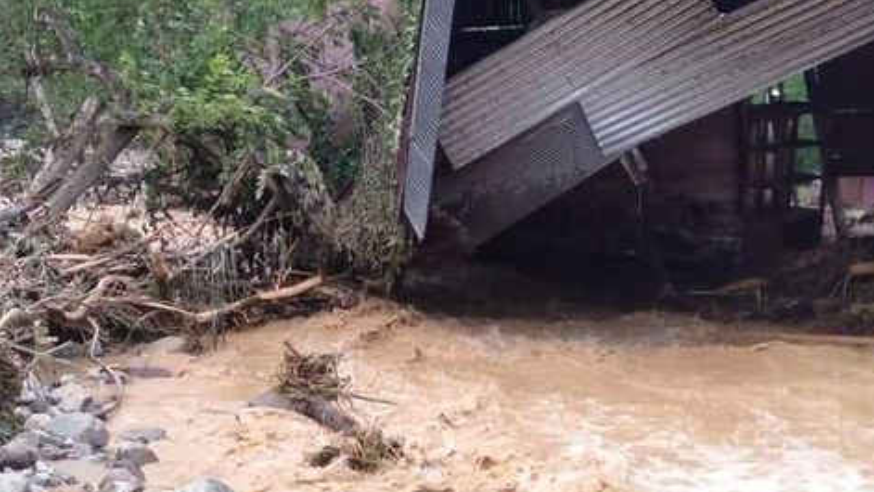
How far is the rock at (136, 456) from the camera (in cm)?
606.2
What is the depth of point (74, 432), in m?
6.281
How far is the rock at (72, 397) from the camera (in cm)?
694.5
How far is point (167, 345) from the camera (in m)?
8.676
